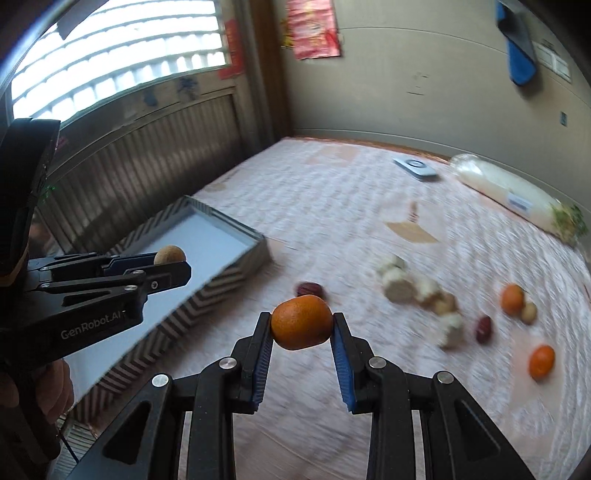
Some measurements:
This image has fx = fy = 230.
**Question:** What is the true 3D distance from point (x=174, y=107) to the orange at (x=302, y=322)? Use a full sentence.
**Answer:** Going straight from point (x=174, y=107) to the orange at (x=302, y=322) covers 0.598 meters.

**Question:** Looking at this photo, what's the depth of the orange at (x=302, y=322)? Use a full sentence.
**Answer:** The range from the camera to the orange at (x=302, y=322) is 0.102 meters.

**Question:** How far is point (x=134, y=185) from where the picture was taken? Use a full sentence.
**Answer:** Point (x=134, y=185) is at a depth of 0.406 meters.

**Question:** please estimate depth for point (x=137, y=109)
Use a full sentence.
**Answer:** In this image, the depth of point (x=137, y=109) is roughly 0.325 meters.

